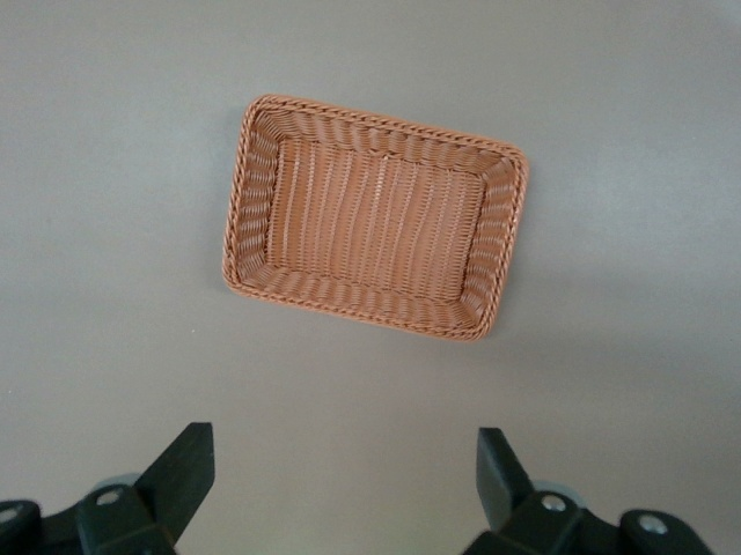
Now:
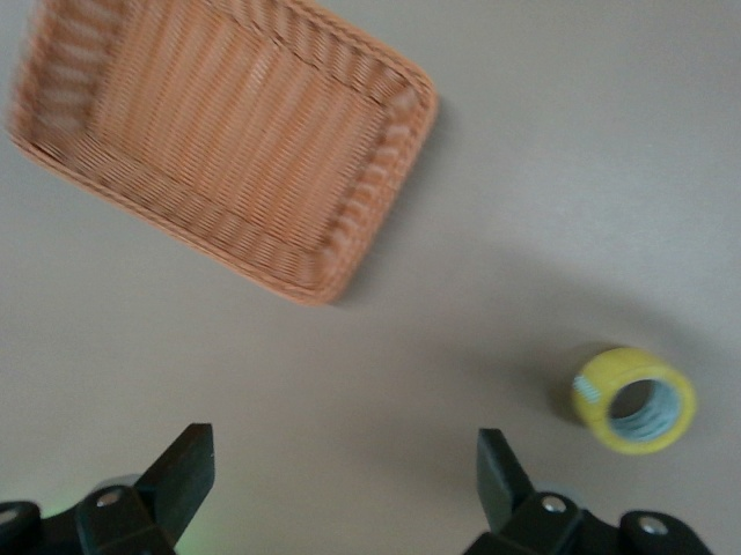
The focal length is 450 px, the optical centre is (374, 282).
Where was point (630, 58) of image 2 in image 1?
[654, 80]
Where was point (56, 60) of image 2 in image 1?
[243, 219]
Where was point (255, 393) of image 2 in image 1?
[435, 428]
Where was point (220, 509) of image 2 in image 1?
[429, 537]
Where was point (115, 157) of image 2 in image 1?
[289, 274]
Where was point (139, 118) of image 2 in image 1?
[299, 240]
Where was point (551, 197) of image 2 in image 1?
[627, 200]
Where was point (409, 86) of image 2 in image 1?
[501, 157]
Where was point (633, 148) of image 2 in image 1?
[681, 144]
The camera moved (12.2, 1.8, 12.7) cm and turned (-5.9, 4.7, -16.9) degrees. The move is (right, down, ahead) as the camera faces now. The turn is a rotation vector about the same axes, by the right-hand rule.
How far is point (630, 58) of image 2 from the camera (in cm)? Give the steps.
Same point in image 1: (654, 80)
Lens distortion: small
Corrected for the turn = (654, 80) rotated by (5.9, -4.7, 16.9) degrees = (668, 121)
Disparity in y = 121 − 58 = 63 px
Pixels from centre = 121 − 282 = -161 px
Depth = (focal length × move down − pixels from centre × move ahead) ÷ disparity = (450 × 1.8 − (-161) × 12.7) ÷ 63 = (810 − (-2044.7)) ÷ 63 = 2854.7 ÷ 63 = 45.3 cm
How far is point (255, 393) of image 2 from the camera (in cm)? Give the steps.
Same point in image 1: (435, 428)
Lens distortion: small
Corrected for the turn = (435, 428) rotated by (5.9, -4.7, 16.9) degrees = (360, 384)
Disparity in x = 360 − 255 = 105 px
Pixels from centre = 360 − 374 = -14 px
Depth = (focal length × move right − pixels from centre × move ahead) ÷ disparity = (450 × 12.2 − (-14) × 12.7) ÷ 105 = (5490 − (-177.8)) ÷ 105 = 5667.8 ÷ 105 = 54.0 cm
